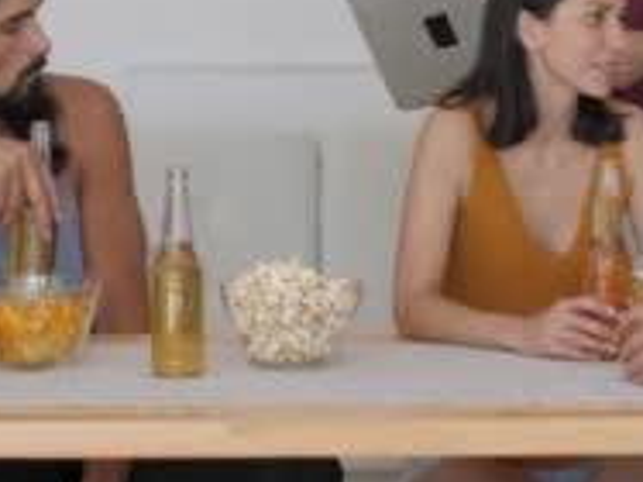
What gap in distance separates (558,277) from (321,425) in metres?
0.78

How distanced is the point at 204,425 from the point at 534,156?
91 centimetres

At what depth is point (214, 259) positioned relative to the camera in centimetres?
525

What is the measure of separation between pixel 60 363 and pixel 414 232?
21.5 inches

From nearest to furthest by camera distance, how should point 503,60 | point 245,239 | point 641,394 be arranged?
1. point 641,394
2. point 503,60
3. point 245,239

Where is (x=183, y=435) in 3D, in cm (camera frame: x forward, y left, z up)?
(270, 13, -18)

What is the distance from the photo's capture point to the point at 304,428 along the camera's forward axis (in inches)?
106

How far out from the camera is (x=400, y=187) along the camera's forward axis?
212 inches

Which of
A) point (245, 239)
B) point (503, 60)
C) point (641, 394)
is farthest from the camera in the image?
point (245, 239)

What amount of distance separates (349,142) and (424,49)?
124cm

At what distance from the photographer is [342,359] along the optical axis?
3.11 meters

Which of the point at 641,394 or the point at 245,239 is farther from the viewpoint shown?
the point at 245,239

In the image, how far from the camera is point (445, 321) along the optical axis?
328 centimetres

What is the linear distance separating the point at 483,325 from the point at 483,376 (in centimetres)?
26

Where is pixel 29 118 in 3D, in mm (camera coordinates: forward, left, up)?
(3550, 356, 149)

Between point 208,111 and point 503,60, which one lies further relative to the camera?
point 208,111

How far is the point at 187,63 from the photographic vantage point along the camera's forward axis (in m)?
5.77

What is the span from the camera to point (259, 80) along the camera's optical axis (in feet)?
18.9

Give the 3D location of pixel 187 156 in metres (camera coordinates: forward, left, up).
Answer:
(5.35, 0.25, 0.15)

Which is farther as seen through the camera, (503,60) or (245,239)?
(245,239)

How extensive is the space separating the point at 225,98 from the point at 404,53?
1602 mm

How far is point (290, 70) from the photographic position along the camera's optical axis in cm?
577

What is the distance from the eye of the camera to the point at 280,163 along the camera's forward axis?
529 centimetres
